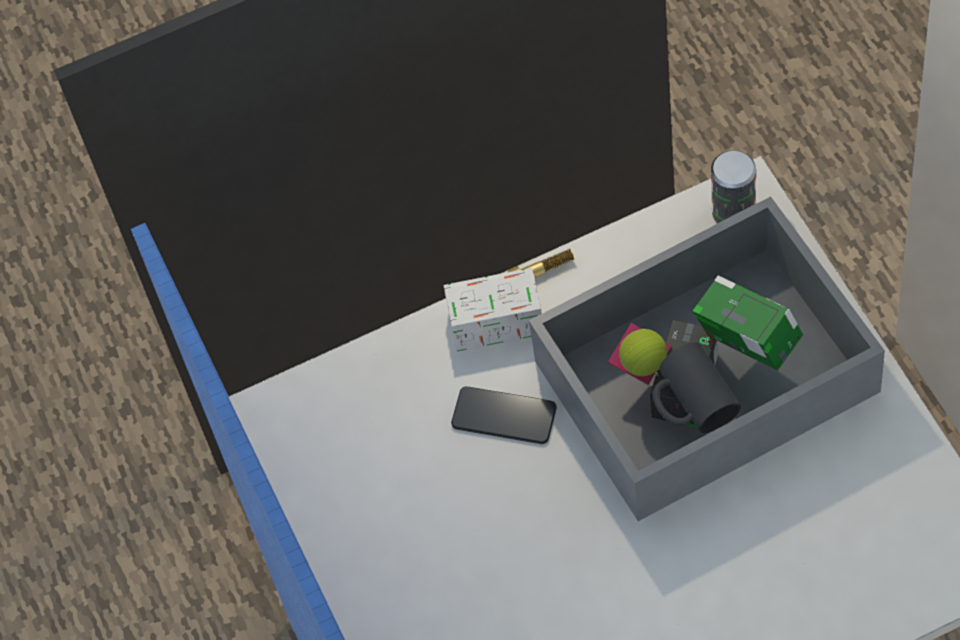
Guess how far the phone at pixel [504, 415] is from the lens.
Roughly 3.5 metres

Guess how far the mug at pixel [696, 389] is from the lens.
Roughly 3.4 metres

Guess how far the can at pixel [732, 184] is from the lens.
Roughly 3.6 metres

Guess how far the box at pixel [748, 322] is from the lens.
Roughly 3.4 metres

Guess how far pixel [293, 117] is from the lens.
Roughly 3.7 metres

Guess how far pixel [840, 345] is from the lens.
Roughly 3.5 metres

